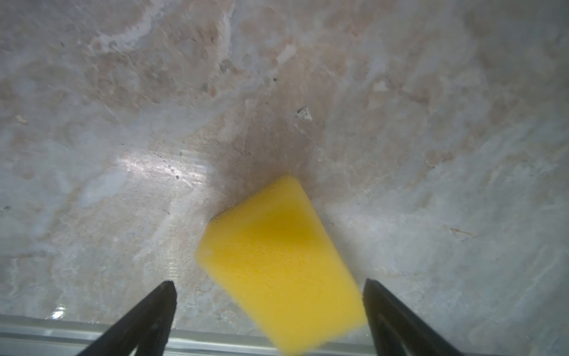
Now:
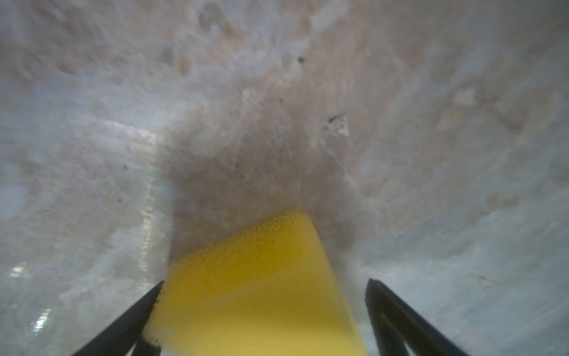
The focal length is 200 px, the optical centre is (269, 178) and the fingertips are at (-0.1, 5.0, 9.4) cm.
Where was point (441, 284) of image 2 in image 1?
[420, 238]
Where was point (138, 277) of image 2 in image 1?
[185, 238]
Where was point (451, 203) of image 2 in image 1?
[400, 161]
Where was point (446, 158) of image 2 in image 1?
[382, 127]
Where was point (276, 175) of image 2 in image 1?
[270, 150]
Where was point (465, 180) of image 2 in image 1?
[403, 142]
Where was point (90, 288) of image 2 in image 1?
[153, 250]
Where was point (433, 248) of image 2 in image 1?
[400, 201]
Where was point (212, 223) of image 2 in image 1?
[233, 189]
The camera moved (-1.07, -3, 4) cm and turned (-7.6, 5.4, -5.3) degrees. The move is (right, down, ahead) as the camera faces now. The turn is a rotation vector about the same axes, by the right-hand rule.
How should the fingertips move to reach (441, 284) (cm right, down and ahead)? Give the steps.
Match in image 1: (420, 238)
Lens distortion: small
Without the rotation = (420, 238) rotated by (7.6, -5.4, 5.3) degrees = (384, 219)
Shift in y = 219 - 284 = -65 px
Pixels from centre = 219 - 178 = 41 px
Depth = (focal length · move down - pixels from centre · move ahead) / shift = (200 · (-3) - 41 · 4) / (-65) = (-600 - 164) / (-65) = -764 / (-65) = 11.8 cm
Right of the camera ≈ 10.2 cm
Down from the camera ≈ 5.9 cm
From the fingertips = (right, down, depth) - fingertips = (10.2, 5.9, 11.8) - (-0.1, 5.0, 9.4) = (10.3, 0.9, 2.4) cm
Between the fingers? no
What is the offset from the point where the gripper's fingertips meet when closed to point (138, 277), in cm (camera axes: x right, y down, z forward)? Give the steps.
Match in image 1: (185, 238)
Lens distortion: small
Without the rotation = (185, 238) rotated by (7.6, -5.4, 5.3) degrees = (160, 203)
Shift in y = 203 - 277 = -74 px
Pixels from centre = 203 - 178 = 25 px
Depth = (focal length · move down - pixels from centre · move ahead) / shift = (200 · (-3) - 25 · 4) / (-74) = (-600 - 100) / (-74) = -700 / (-74) = 9.5 cm
Right of the camera ≈ -6.2 cm
Down from the camera ≈ 4.4 cm
From the fingertips = (right, down, depth) - fingertips = (-6.2, 4.4, 9.5) - (-0.1, 5.0, 9.4) = (-6.1, -0.6, 0.1) cm
Between the fingers? no
